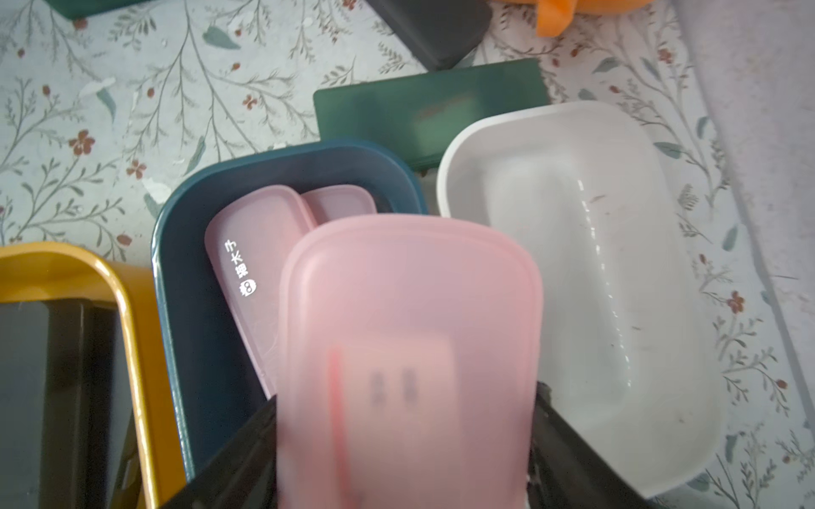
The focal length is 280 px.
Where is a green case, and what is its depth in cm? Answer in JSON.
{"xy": [408, 113], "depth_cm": 24.4}
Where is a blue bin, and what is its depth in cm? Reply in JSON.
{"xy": [213, 378], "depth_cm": 18.2}
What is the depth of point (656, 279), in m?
0.22
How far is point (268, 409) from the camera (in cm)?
8.5
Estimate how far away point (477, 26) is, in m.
0.26
